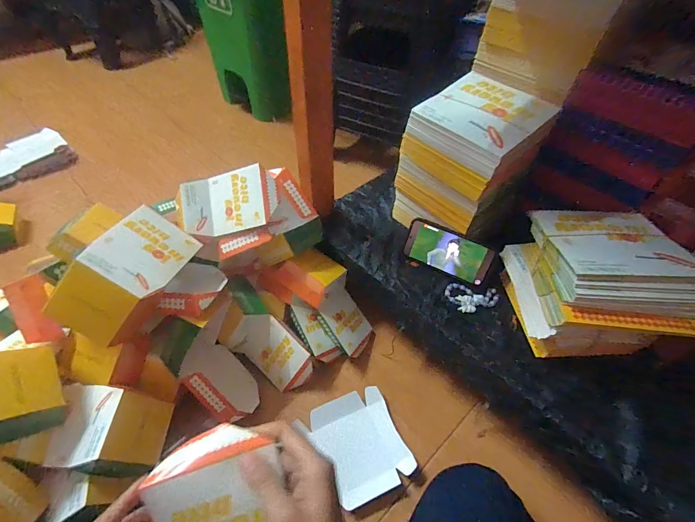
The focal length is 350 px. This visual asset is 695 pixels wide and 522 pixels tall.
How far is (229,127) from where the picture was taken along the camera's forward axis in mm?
1362

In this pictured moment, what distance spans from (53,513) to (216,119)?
4.278 feet

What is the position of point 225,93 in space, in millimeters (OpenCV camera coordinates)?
(-472, -644, 1371)

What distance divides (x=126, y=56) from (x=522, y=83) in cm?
181.5

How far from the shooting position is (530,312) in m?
0.551

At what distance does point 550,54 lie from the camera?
1.833 ft

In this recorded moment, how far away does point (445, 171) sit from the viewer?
600 millimetres

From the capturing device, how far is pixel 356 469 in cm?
57.1

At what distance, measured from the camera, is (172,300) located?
1.764 ft

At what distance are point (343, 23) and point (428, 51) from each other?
231 millimetres

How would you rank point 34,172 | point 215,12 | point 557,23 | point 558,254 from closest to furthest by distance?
point 558,254 < point 557,23 < point 34,172 < point 215,12

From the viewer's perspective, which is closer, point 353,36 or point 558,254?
point 558,254

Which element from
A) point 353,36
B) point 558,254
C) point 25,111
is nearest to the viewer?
point 558,254

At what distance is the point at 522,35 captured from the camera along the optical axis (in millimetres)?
572

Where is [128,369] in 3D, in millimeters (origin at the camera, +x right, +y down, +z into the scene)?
(-342, 170, 543)

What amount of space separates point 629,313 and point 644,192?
231mm

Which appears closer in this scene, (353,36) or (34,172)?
(353,36)

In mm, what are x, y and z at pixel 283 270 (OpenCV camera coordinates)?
(-124, 18, 679)

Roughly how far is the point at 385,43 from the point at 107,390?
3.212 ft

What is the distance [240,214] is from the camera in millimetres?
611

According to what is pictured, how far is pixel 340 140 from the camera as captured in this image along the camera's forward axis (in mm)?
1164

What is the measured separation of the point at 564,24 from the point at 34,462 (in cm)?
96.3

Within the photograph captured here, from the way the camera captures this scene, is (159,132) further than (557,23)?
Yes
